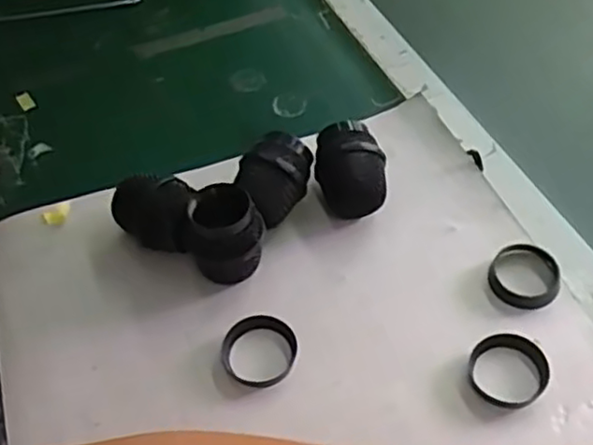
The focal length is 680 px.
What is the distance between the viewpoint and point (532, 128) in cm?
130.5

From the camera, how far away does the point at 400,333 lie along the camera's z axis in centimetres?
40.9

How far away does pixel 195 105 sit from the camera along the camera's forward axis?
1.863ft

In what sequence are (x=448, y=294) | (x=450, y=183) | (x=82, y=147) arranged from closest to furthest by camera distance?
(x=448, y=294), (x=450, y=183), (x=82, y=147)

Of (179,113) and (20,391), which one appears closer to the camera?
(20,391)

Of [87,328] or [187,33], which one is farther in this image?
[187,33]

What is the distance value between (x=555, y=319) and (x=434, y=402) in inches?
3.84

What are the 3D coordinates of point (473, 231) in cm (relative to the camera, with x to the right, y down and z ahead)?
(12.0, 0.6, 45.9)

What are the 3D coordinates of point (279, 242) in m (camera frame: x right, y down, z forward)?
(-0.012, 0.014, 0.472)

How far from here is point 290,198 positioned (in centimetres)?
46.0

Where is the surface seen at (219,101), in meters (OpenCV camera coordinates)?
(-0.064, -0.101, 0.565)

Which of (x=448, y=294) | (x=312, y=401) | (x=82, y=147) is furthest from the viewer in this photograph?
(x=82, y=147)

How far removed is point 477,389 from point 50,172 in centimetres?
34.9

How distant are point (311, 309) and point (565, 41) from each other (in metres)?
0.975

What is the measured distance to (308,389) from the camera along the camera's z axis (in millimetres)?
392

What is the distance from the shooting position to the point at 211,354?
40.9 centimetres

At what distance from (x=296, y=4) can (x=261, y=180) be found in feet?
0.865

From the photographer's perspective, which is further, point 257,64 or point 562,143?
point 562,143

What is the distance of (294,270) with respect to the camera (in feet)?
1.476

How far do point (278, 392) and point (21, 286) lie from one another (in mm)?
191

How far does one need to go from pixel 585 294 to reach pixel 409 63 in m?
0.256

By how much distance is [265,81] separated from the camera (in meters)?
0.582

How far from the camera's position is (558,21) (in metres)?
1.181
